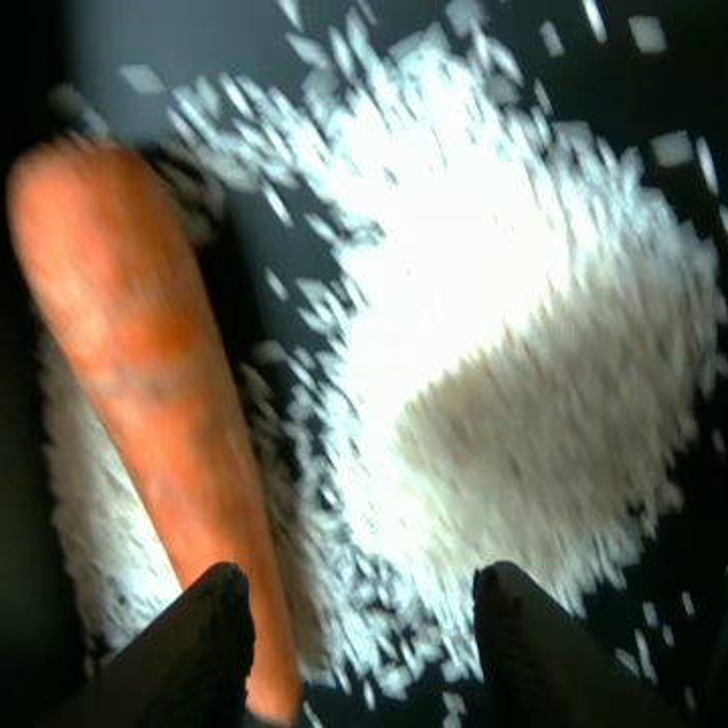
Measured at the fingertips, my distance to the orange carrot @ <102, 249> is 3 in.
